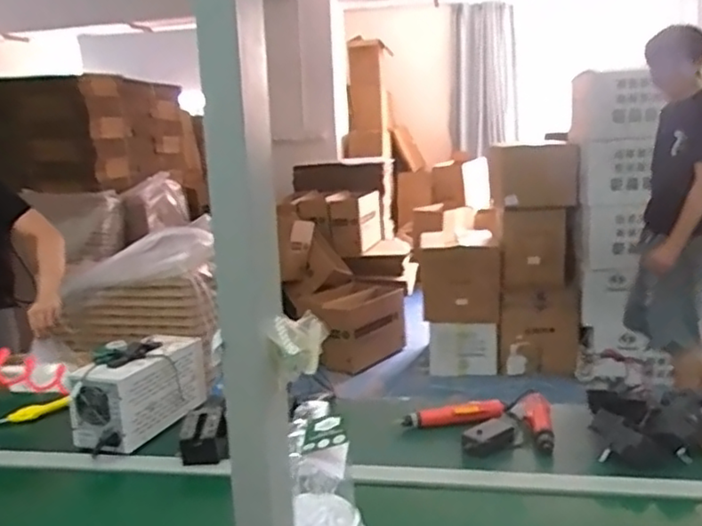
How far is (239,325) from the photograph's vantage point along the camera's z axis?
64.6 centimetres

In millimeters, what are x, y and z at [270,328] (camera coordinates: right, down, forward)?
(-84, 68, 654)

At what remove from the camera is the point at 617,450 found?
1083 mm

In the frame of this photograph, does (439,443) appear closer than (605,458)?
No

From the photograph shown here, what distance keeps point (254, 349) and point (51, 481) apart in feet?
2.597

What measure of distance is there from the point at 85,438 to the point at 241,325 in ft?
2.424

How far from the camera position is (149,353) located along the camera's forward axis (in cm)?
129.1

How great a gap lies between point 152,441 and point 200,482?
215mm

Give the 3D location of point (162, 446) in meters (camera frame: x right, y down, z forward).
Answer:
(-0.379, 0.369, 1.269)

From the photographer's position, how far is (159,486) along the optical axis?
1.133 meters

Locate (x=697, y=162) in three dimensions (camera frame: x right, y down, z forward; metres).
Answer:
(1.338, -0.390, 2.437)

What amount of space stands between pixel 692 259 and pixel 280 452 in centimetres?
239.1

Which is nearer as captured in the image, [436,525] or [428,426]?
[436,525]

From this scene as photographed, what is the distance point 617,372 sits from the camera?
1.203 m

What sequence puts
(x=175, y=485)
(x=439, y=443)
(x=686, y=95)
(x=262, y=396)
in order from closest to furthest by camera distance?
(x=262, y=396)
(x=175, y=485)
(x=439, y=443)
(x=686, y=95)

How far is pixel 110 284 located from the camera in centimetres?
193.5

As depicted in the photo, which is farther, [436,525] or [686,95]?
[686,95]

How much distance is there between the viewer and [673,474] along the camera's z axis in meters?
1.026

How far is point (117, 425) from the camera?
46.60 inches

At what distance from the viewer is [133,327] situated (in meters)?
1.978

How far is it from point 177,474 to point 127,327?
38.19 inches

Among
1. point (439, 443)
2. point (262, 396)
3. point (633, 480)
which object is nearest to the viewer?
point (262, 396)

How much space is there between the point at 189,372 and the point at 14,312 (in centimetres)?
106.0
